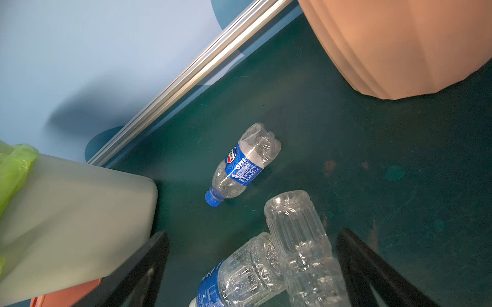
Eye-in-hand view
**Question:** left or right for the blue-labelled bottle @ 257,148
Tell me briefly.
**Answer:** right

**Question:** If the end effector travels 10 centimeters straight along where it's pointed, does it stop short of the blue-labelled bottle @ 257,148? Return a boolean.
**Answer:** true

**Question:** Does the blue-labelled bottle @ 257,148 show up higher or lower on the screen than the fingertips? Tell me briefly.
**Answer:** The blue-labelled bottle @ 257,148 is higher in the image.

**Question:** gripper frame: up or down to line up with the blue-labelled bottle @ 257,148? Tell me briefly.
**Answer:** Shift down.

